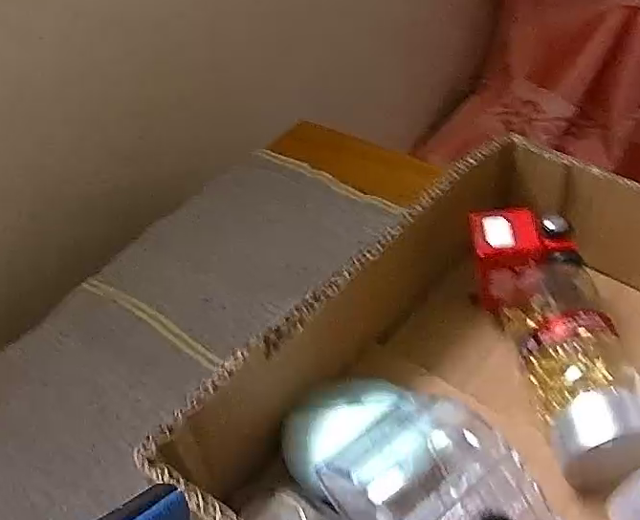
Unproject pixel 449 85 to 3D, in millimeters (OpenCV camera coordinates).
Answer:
(148, -208, 818)

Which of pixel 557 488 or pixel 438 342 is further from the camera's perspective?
pixel 438 342

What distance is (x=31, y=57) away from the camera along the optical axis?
0.375 metres

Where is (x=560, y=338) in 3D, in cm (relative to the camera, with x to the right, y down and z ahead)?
(9.9, 3.2, 28.2)

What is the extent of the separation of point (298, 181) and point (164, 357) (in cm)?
15.1

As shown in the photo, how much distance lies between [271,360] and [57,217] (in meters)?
0.243

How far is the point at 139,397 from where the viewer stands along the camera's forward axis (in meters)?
0.331

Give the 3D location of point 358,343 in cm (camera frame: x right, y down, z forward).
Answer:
(1.7, 3.6, 31.0)

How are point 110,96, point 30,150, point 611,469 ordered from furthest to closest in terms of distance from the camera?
point 110,96 → point 30,150 → point 611,469

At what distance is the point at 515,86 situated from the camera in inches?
30.64

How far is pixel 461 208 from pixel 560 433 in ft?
0.428

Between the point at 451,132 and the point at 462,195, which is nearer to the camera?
the point at 462,195

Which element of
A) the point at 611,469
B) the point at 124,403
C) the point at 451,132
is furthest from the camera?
the point at 451,132

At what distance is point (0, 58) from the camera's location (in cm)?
36.0

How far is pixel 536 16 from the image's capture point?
2.469 ft

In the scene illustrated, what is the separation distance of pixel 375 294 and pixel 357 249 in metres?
0.093

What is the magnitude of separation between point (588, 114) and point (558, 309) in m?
0.526

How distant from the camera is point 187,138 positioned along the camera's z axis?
508 mm

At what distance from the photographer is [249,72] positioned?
534mm

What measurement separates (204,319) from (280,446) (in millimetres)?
101

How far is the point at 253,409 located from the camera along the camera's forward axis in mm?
262

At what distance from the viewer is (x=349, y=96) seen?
0.659 m
